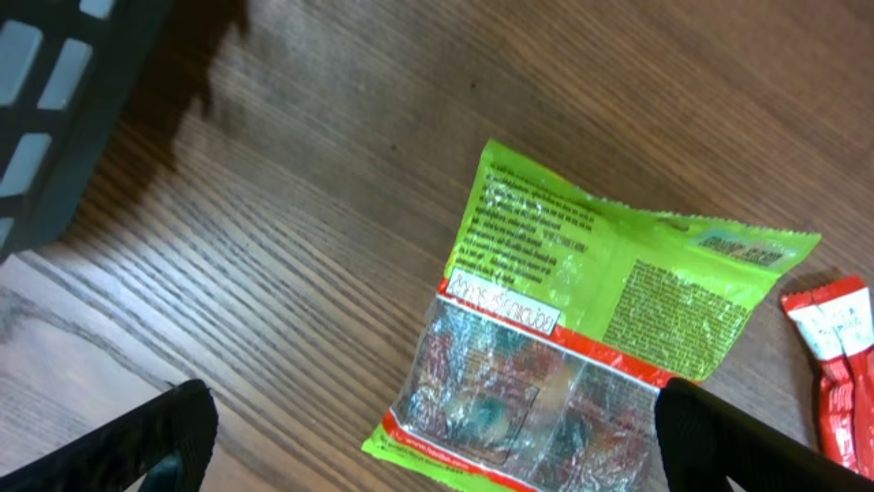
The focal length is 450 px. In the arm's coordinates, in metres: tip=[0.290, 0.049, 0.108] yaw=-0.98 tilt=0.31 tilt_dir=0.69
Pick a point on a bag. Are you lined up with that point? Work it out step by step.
Bag: pixel (587, 328)
Spot straight below the gripper: (444, 288)
Error right in the image ≈ 0.062 m
Error up in the image ≈ -0.014 m
Image right, in the arm's axes = (cos(yaw), sin(yaw)) = (cos(-0.98), sin(-0.98)) = (0.557, -0.830)
Image up, in the arm's axes = (-sin(yaw), cos(yaw)) = (0.830, 0.557)
Move = error right * image right + error up * image up = 0.062 * (0.557, -0.830) + (-0.014) * (0.830, 0.557) = (0.023, -0.059) m
Target = tip + move = (0.290, 0.049) + (0.023, -0.059) = (0.313, -0.010) m
Distance to move = sqrt(0.023^2 + (-0.059)^2) = 0.063 m
Lined up (within 0.02 m)? 0.063 >= 0.02, so no
